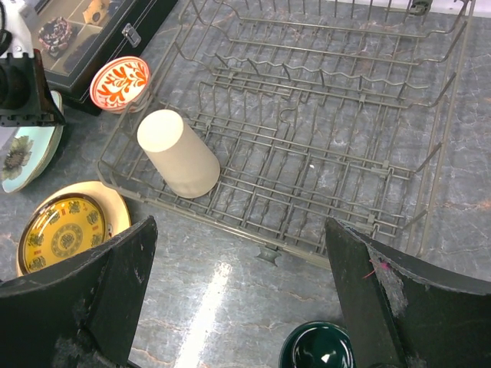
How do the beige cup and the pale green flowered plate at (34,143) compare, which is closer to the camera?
beige cup
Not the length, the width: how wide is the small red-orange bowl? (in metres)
0.099
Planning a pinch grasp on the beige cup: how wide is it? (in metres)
0.068
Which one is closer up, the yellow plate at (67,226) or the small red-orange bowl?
yellow plate
